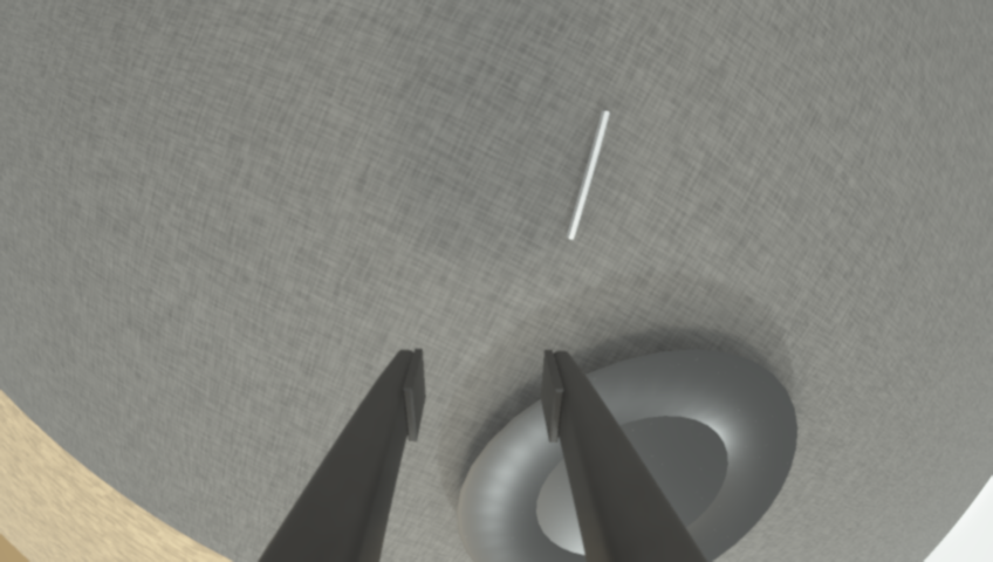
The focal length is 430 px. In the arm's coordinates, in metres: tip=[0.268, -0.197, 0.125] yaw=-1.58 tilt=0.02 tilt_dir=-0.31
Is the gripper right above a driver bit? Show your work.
Driver bit: at (588, 175)
Where the gripper would land: (482, 289)
Gap right in the picture ≈ 0.046 m
Gap up in the picture ≈ 0.054 m
Picture right, in the arm's axes = (cos(yaw), sin(yaw)) = (cos(-1.58), sin(-1.58)) = (-0.009, -1.000)
Picture up, in the arm's axes = (-sin(yaw), cos(yaw)) = (1.000, -0.009)
Move = gap right × picture right + gap up × picture up = 0.046 × (-0.009, -1.000) + 0.054 × (1.000, -0.009) = (0.054, -0.046) m
Goal = tip + move = (0.268, -0.197) + (0.054, -0.046) = (0.322, -0.243) m
Length of the move = √(0.054² + (-0.046)²) = 0.071 m
Lined up (within 0.02 m)? 0.071 ≥ 0.02, so no
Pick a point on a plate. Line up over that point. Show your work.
Plate: at (680, 432)
Where the gripper would land: (482, 289)
Gap right in the picture ≈ 0.115 m
Gap up in the picture ≈ -0.086 m
Picture right, in the arm's axes = (cos(yaw), sin(yaw)) = (cos(-1.58), sin(-1.58)) = (-0.009, -1.000)
Picture up, in the arm's axes = (-sin(yaw), cos(yaw)) = (1.000, -0.009)
Move = gap right × picture right + gap up × picture up = 0.115 × (-0.009, -1.000) + (-0.086) × (1.000, -0.009) = (-0.087, -0.114) m
Goal = tip + move = (0.268, -0.197) + (-0.087, -0.114) = (0.181, -0.311) m
Length of the move = √((-0.087)² + (-0.114)²) = 0.143 m
Lined up before moving (within 0.02 m)? 0.143 ≥ 0.02, so no
